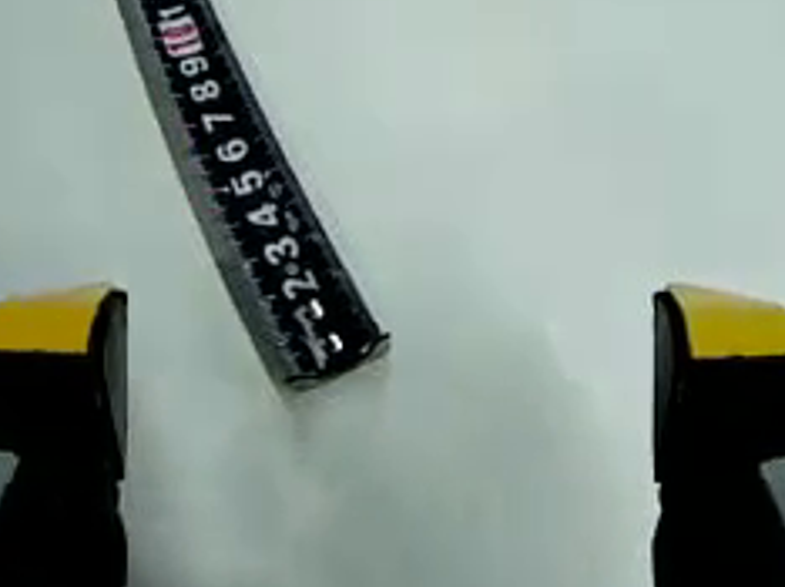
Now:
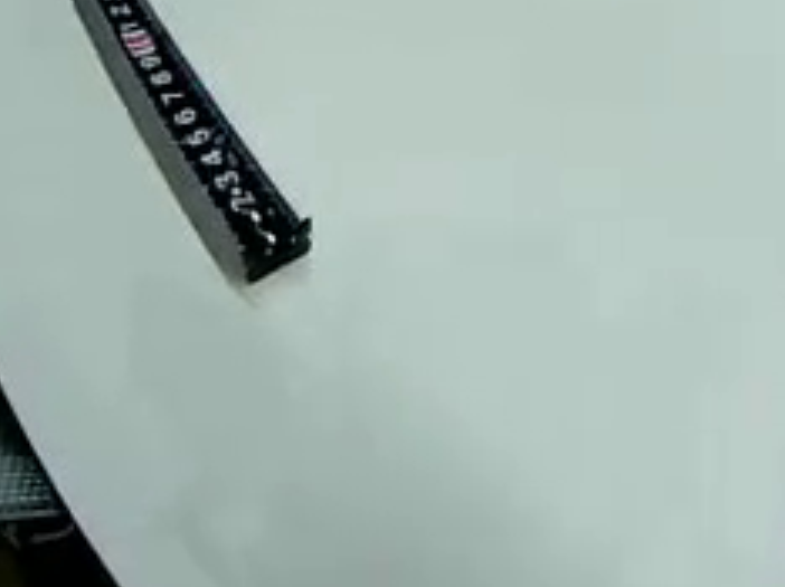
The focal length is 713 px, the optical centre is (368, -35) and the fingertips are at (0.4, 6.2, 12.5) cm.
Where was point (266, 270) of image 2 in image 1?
[320, 377]
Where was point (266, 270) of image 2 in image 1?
[320, 377]
